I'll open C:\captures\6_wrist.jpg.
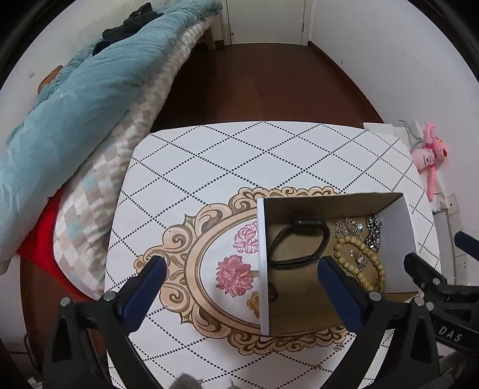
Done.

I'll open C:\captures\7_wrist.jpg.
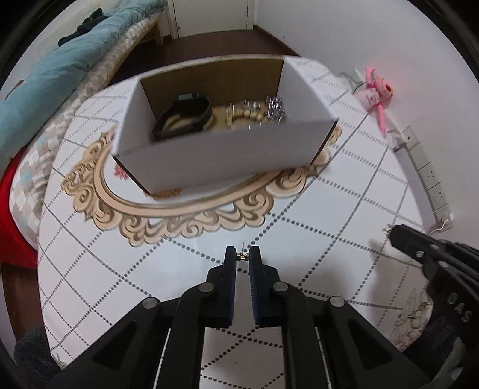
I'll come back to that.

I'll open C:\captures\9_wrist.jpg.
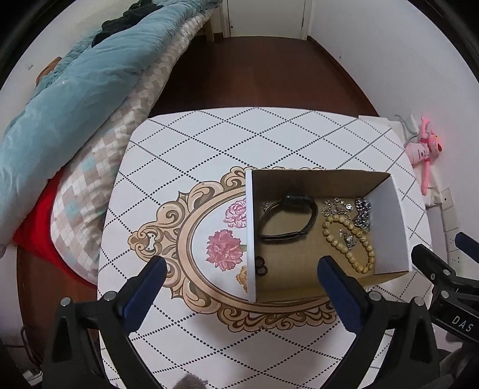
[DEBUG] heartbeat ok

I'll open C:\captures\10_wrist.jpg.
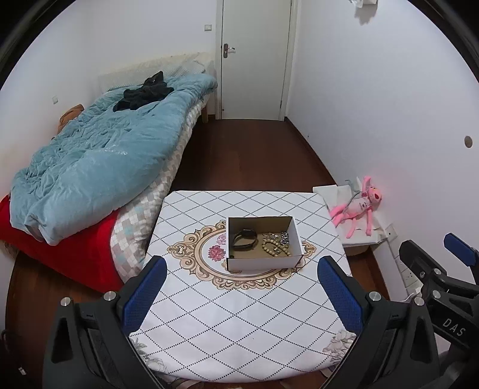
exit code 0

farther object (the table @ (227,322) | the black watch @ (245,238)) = black watch
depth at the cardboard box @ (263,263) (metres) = 0.412
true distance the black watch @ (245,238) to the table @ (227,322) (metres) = 0.236
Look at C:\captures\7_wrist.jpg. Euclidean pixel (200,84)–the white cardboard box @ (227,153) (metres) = 0.115
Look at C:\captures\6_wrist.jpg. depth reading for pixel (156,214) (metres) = 0.237
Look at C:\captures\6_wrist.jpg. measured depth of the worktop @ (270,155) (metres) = 0.263
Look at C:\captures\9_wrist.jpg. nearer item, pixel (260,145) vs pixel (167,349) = pixel (167,349)
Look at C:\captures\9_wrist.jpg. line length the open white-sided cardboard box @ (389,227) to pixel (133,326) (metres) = 0.257
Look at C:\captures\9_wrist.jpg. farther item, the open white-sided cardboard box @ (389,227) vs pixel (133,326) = open white-sided cardboard box @ (389,227)
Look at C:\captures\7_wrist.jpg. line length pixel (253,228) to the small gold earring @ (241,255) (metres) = 0.027
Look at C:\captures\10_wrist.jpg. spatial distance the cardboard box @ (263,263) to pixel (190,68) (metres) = 2.115
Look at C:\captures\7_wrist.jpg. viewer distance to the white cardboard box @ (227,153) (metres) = 0.141
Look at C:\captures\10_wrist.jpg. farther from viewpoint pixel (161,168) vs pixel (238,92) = pixel (238,92)
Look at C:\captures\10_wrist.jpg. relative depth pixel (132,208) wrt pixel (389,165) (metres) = -0.189
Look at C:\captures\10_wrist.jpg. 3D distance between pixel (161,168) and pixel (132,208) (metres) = 0.214
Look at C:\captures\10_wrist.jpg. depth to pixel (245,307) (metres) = 0.372
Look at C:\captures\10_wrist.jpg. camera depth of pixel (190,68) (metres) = 1.587
